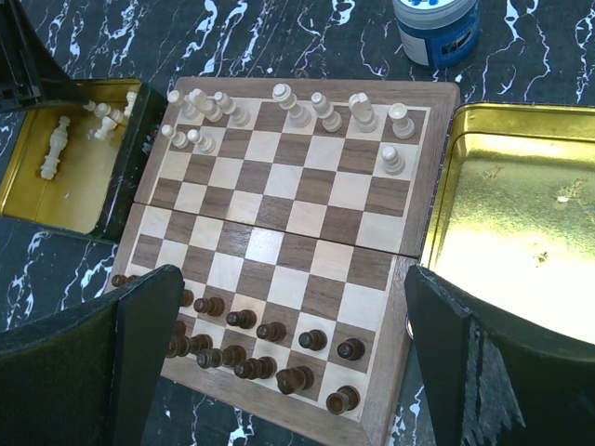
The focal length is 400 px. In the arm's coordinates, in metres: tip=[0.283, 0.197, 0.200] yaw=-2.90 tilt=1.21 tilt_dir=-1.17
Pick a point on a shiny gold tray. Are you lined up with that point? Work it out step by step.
Shiny gold tray: at (567, 236)
Going straight down, the gripper lands at: (384, 313)
Offset right in the picture ≈ 0.127 m
Offset up in the picture ≈ 0.049 m
Picture right, in the arm's axes = (cos(yaw), sin(yaw)) = (cos(-2.90), sin(-2.90)) = (-0.971, -0.239)
Picture up, in the arm's axes = (-sin(yaw), cos(yaw)) = (0.239, -0.971)
Move = offset right × picture right + offset up × picture up = 0.127 × (-0.971, -0.239) + 0.049 × (0.239, -0.971) = (-0.112, -0.078) m
New position = tip + move = (0.283, 0.197) + (-0.112, -0.078) = (0.171, 0.119) m
Length of the move = √((-0.112)² + (-0.078)²) = 0.136 m
Lined up (within 0.02 m)? 0.136 ≥ 0.02, so no
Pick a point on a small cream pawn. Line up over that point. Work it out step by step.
Small cream pawn: at (203, 141)
Going straight down, the gripper lands at: (384, 313)
Offset right in the picture ≈ -0.161 m
Offset up in the picture ≈ 0.167 m
Picture right, in the arm's axes = (cos(yaw), sin(yaw)) = (cos(-2.90), sin(-2.90)) = (-0.971, -0.239)
Picture up, in the arm's axes = (-sin(yaw), cos(yaw)) = (0.239, -0.971)
Move = offset right × picture right + offset up × picture up = -0.161 × (-0.971, -0.239) + 0.167 × (0.239, -0.971) = (0.196, -0.124) m
New position = tip + move = (0.283, 0.197) + (0.196, -0.124) = (0.479, 0.073) m
Length of the move = √(0.196² + (-0.124)²) = 0.232 m
Already lined up (within 0.02 m)? 0.232 ≥ 0.02, so no
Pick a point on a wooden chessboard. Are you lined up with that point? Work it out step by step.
Wooden chessboard: at (238, 217)
Going straight down, the gripper lands at: (384, 313)
Offset right in the picture ≈ -0.123 m
Offset up in the picture ≈ 0.088 m
Picture right, in the arm's axes = (cos(yaw), sin(yaw)) = (cos(-2.90), sin(-2.90)) = (-0.971, -0.239)
Picture up, in the arm's axes = (-sin(yaw), cos(yaw)) = (0.239, -0.971)
Move = offset right × picture right + offset up × picture up = -0.123 × (-0.971, -0.239) + 0.088 × (0.239, -0.971) = (0.140, -0.056) m
New position = tip + move = (0.283, 0.197) + (0.140, -0.056) = (0.423, 0.141) m
Length of the move = √(0.140² + (-0.056)²) = 0.151 m
Lined up (within 0.02 m)? 0.151 ≥ 0.02, so no
